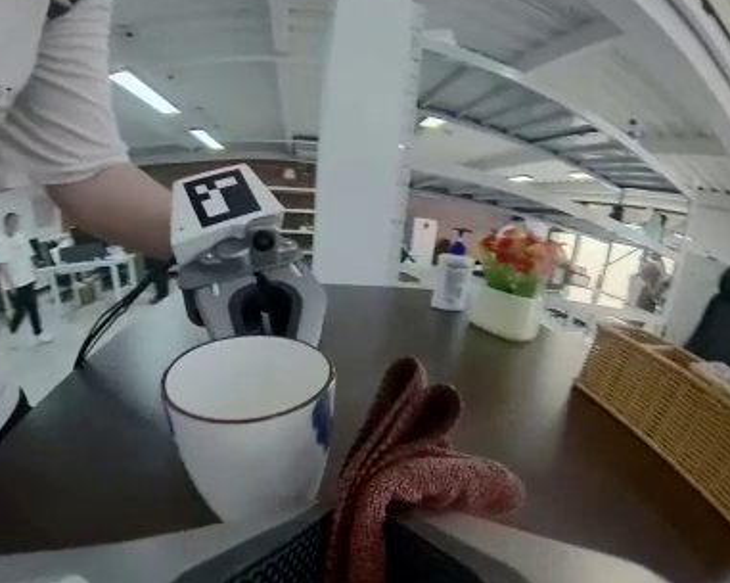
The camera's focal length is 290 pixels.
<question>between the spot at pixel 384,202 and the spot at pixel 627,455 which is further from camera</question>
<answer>The spot at pixel 384,202.</answer>
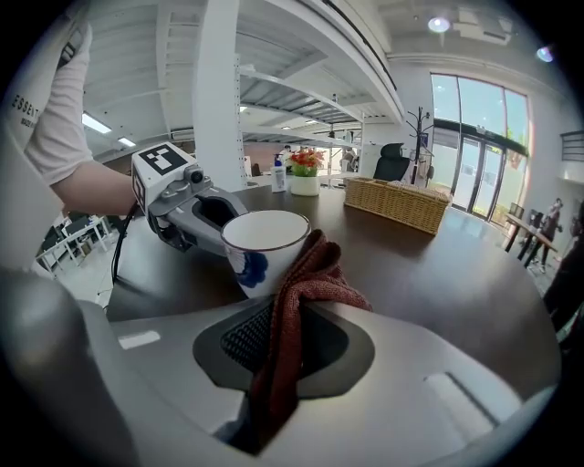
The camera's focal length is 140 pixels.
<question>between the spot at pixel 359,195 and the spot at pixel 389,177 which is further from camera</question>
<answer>The spot at pixel 389,177.</answer>
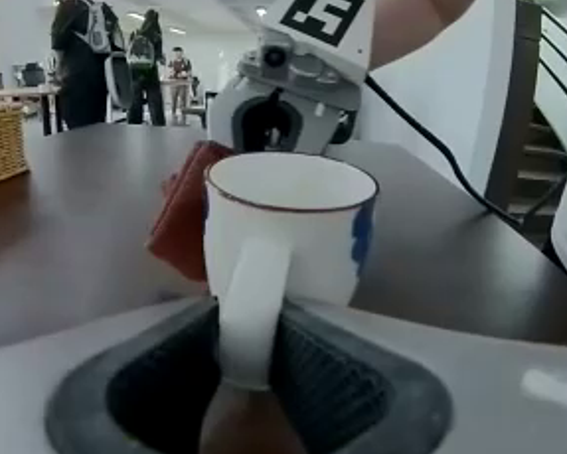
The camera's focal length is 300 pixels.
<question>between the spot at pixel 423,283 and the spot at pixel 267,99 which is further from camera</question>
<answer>The spot at pixel 423,283.</answer>
